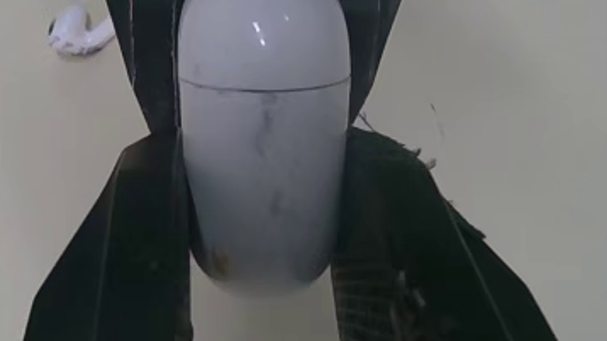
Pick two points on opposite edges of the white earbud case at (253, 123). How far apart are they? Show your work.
Actual size ≈ 2.0 cm
Edge pixels: (182, 123), (346, 123)
Apparent size = 346 - 182 = 164 px
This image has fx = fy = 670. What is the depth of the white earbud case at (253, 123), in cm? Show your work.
Distance from the camera = focal length * actual size / apparent size = 670 * 2.0 / 164 = 8.2 cm
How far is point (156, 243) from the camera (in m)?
0.07
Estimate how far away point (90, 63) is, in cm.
22.2
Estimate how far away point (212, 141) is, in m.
0.08
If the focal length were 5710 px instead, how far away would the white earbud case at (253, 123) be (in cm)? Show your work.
Distance from the camera = focal length * actual size / apparent size = 5710 * 2.0 / 164 = 69.6 cm
